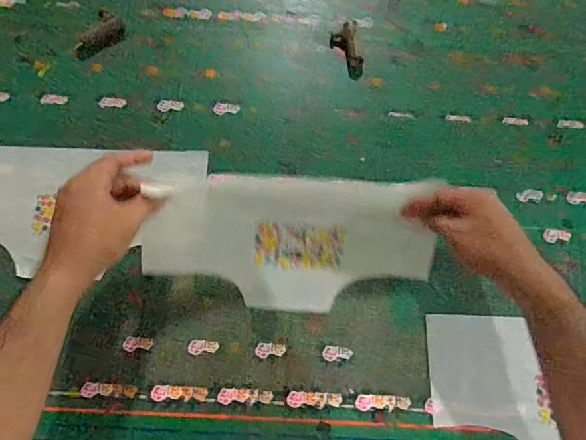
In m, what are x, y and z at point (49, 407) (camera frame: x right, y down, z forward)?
(-0.259, 0.199, 0.473)

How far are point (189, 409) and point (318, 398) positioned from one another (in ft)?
0.462

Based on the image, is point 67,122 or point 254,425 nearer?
point 254,425

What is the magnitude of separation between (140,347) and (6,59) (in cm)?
44.0

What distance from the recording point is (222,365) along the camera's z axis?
49.6 cm

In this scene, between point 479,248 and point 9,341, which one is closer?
point 9,341

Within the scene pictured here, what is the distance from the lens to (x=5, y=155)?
0.568 metres

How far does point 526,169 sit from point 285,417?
1.421 feet

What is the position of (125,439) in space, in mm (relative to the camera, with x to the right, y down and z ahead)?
(-177, 233, 473)

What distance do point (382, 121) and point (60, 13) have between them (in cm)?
47.9

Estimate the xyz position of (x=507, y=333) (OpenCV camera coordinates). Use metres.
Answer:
(0.250, 0.133, 0.518)

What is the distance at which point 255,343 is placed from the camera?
0.503 m

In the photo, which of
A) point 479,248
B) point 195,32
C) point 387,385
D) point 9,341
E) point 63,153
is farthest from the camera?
point 195,32

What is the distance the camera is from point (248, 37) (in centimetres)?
62.6

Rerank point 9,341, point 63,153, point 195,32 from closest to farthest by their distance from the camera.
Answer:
1. point 9,341
2. point 63,153
3. point 195,32

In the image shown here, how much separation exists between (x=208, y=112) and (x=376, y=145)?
22.7 cm

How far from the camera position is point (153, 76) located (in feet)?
1.984

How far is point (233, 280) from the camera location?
0.516 meters

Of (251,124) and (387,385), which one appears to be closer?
(387,385)

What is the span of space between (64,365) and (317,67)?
1.588ft

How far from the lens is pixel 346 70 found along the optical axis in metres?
0.614

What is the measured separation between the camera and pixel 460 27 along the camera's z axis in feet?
2.075

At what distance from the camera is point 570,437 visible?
0.344 meters
